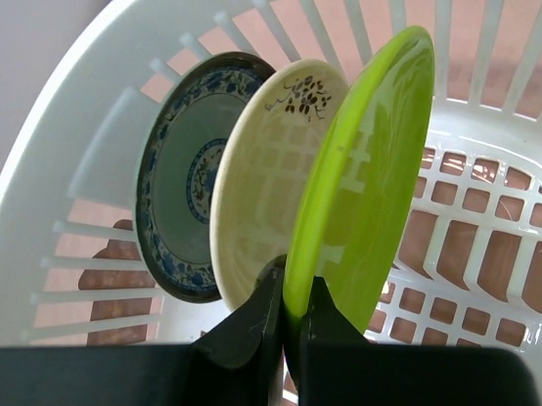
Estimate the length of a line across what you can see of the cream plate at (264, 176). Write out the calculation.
True size ≈ 12.1 cm
Opposite edges: (221, 293), (308, 58)
Size in the image = sqrt((308 - 221)^2 + (293 - 58)^2) = 251 px
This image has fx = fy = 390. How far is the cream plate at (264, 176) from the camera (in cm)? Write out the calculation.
Distance from the camera = focal length * true size / size in the image = 390 * 12.1 / 251 = 18.8 cm
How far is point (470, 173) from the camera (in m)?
0.269
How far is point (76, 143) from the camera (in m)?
0.205
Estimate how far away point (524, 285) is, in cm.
22.4
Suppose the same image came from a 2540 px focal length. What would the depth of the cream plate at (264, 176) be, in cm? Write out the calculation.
Distance from the camera = focal length * true size / size in the image = 2540 * 12.1 / 251 = 122.4 cm
